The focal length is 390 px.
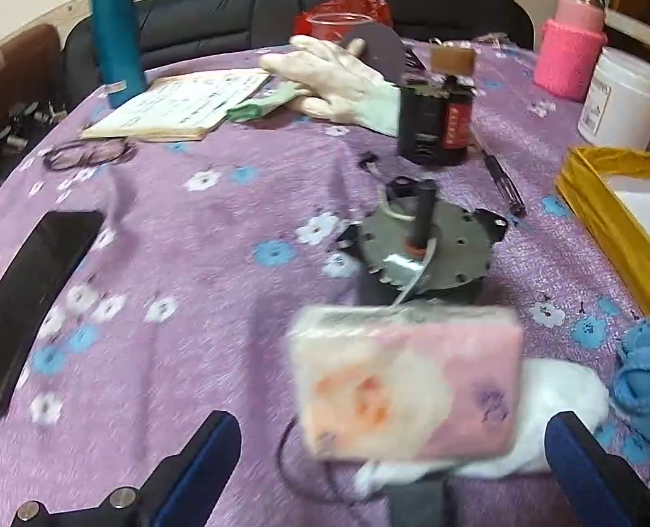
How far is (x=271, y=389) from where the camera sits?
16.8cm

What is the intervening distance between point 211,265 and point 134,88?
1.297 ft

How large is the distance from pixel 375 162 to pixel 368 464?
0.217 m

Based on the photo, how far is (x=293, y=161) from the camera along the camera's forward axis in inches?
11.42

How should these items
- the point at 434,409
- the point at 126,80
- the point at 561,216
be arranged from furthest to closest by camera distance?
the point at 126,80 > the point at 561,216 > the point at 434,409

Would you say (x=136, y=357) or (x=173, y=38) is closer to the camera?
(x=136, y=357)

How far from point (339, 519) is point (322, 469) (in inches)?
0.87

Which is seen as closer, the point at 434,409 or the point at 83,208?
the point at 434,409

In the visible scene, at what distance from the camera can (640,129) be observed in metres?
0.284

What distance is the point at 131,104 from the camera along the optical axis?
43.6cm

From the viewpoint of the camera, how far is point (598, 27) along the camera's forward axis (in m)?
0.341

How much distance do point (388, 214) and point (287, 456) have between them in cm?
11.2

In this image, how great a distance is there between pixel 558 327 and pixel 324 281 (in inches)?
5.11

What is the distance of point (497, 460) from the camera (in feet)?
0.395

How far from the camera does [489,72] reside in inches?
18.15

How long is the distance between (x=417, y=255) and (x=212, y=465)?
0.346 feet

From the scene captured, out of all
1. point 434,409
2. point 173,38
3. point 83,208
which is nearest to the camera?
point 434,409

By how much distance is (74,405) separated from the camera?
0.538ft

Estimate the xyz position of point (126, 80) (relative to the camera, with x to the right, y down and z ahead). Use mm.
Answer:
(-284, -256, 443)

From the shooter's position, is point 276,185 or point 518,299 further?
point 276,185

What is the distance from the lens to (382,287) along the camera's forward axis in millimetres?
149

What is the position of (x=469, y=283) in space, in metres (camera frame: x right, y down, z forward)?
(0.056, 0.007, 0.142)

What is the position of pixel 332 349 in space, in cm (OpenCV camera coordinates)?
(0.2, 2.7, 11.8)
